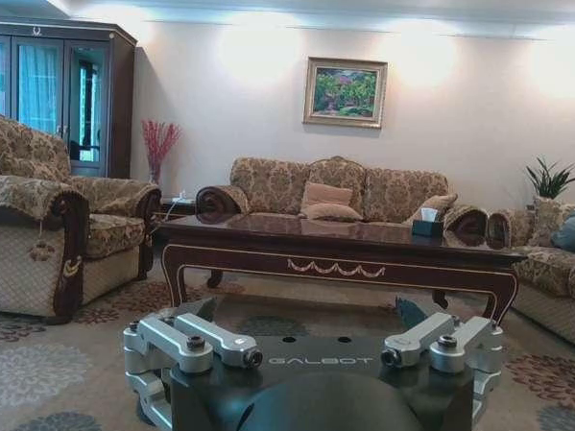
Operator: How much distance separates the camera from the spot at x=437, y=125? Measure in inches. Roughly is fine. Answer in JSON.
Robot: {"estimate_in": 148}
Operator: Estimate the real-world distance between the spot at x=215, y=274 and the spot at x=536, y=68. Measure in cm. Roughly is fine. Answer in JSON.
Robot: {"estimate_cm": 362}
